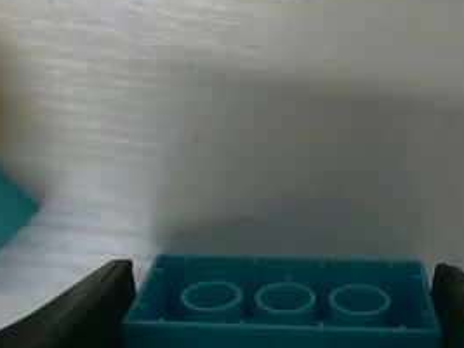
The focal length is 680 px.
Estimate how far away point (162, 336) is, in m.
0.128
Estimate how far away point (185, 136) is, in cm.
15.2
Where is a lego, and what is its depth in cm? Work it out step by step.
Location: (223, 329)
Endpoints: (125, 328), (438, 337)
Span in the image = √((438 − 125)² + (337 − 328)²) = 313 px
Physical span ≈ 5.8 cm
Distance = focal length × physical span ÷ span in the image = 680 × 5.8 ÷ 313 = 12.6 cm
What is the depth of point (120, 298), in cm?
13.3
